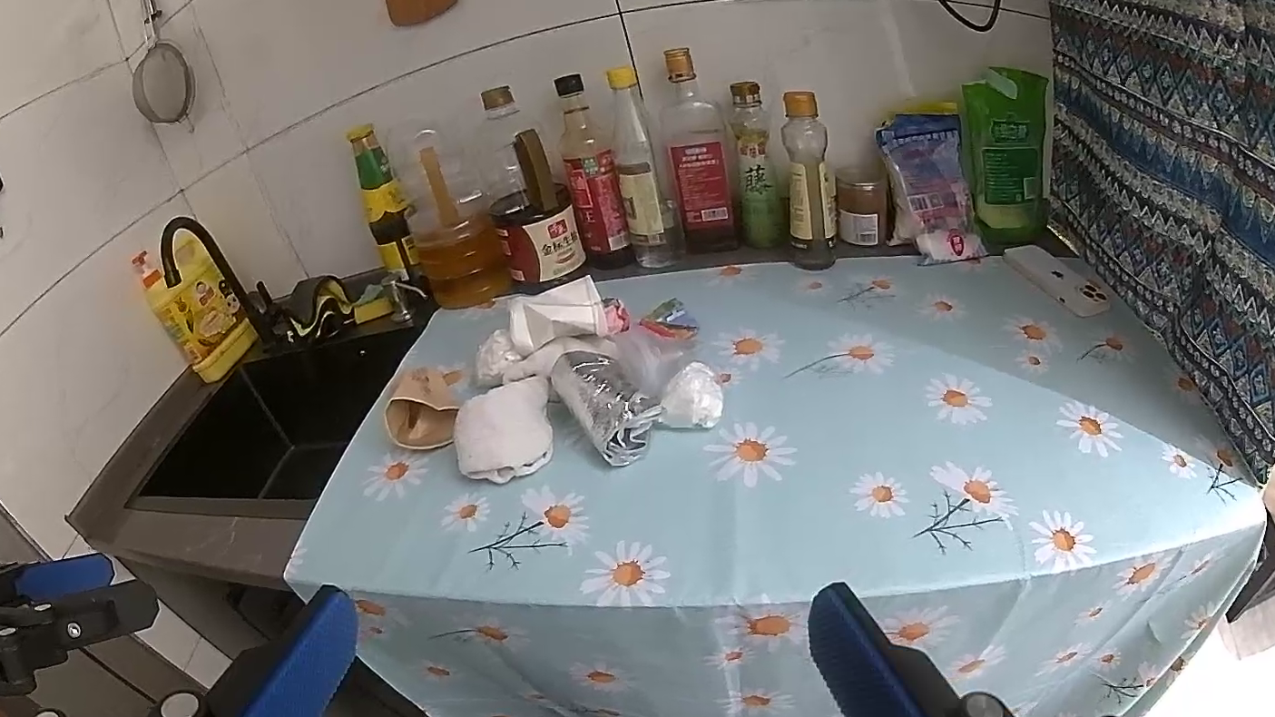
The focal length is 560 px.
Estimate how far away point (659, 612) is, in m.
0.33
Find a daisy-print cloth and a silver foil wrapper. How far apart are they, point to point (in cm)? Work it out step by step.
Daisy-print cloth: at (1015, 477), depth ≈ 30.8 cm
Silver foil wrapper: at (611, 407), depth ≈ 39.7 cm
Offset in the image plane ≈ 29.3 cm
Depth offset = 39.7 − 30.8 = 8.9 cm
Straight-line distance = √(offset in the image plane² + depth offset²) = √(29.3² + 8.9²) = 30.6 cm
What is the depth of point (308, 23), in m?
0.54
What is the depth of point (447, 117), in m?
0.63
